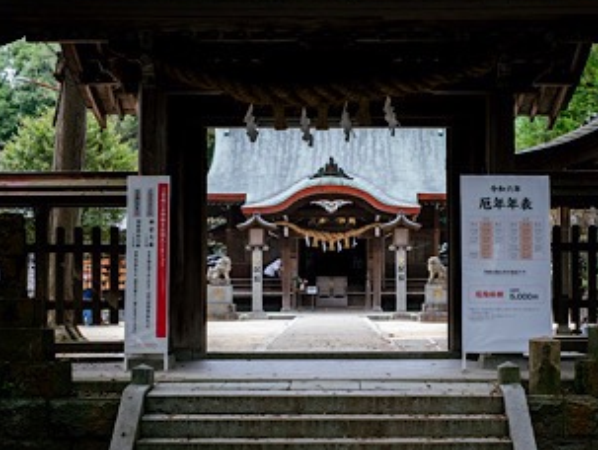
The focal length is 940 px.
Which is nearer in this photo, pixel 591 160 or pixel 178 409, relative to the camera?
pixel 178 409

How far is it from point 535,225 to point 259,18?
3612mm

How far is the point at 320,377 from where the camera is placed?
9.36 meters

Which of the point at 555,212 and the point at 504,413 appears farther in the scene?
the point at 555,212

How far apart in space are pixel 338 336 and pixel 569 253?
5.34 m

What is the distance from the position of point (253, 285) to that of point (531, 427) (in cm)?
1692

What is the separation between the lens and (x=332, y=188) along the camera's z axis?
24.3 m

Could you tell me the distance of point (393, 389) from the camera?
8.85 meters

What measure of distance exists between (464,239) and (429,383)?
1690mm

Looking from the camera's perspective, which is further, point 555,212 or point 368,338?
point 555,212

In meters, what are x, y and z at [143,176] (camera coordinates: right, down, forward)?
(-1.65, -0.51, 10.00)

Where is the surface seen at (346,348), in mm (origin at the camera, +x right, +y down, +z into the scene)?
(696, 1807, 13719)

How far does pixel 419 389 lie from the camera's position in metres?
8.82

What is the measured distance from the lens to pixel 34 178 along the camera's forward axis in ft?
38.9

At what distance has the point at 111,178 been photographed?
11.7 m

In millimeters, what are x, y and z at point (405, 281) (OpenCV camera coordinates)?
(2888, 1522, 25314)

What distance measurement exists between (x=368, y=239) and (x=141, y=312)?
17.5 m

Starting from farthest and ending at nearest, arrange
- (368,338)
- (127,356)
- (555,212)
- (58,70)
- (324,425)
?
(555,212) > (368,338) > (58,70) > (127,356) > (324,425)

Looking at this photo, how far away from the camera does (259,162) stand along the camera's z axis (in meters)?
27.9

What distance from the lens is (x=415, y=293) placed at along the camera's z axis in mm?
26055

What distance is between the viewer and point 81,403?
28.2 feet

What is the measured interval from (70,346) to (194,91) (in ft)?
11.1

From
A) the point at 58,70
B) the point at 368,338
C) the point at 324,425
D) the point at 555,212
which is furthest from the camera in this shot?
the point at 555,212
